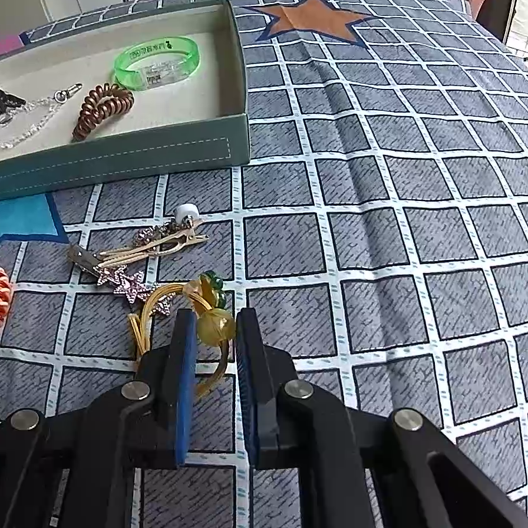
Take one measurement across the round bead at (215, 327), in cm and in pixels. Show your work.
True span ~ 1.3 cm
Edges: (215, 308), (215, 346)
Span in pixels = 346 - 308 = 38 px
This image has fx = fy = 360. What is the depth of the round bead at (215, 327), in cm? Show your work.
Distance = focal length * true span / span in pixels = 360 * 1.3 / 38 = 12.3 cm
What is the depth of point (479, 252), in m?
0.151
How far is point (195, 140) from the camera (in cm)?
19.3
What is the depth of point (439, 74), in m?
0.243
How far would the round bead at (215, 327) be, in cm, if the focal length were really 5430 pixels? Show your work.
Distance = focal length * true span / span in pixels = 5430 * 1.3 / 38 = 185.8 cm
